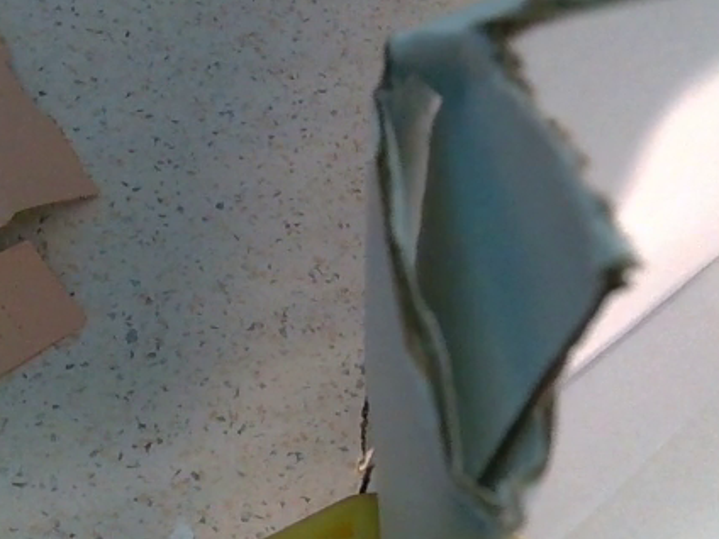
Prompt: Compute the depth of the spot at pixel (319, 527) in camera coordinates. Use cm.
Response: The spot at pixel (319, 527) sits about 8.0 cm away.

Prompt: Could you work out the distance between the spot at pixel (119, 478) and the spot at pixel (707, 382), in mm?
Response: That's roughly 184 mm.

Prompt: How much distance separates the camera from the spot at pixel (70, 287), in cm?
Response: About 23.8 cm from the camera.

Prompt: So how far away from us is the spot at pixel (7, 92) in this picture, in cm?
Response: Depth: 24.6 cm.

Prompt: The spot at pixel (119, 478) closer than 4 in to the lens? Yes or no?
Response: no

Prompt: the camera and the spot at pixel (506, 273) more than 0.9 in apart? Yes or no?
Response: yes

